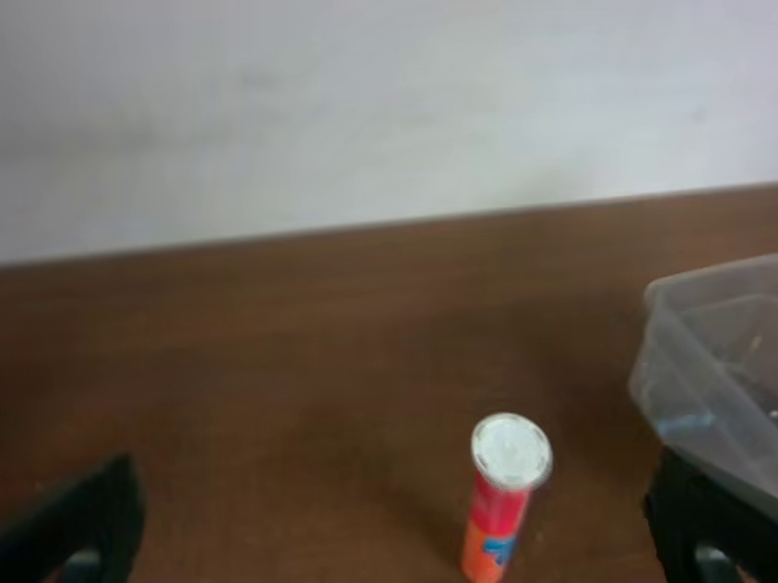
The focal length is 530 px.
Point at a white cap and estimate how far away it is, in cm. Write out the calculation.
Pixel: (512, 454)
Edge pixels: (472, 451), (550, 451)
Apparent size = 550 - 472 = 78 px
Physical size ~ 3.4 cm
Depth = focal length * physical size / apparent size = 530 * 3.4 / 78 = 23.1 cm
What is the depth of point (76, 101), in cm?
47.1
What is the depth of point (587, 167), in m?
0.589
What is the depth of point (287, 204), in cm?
56.9
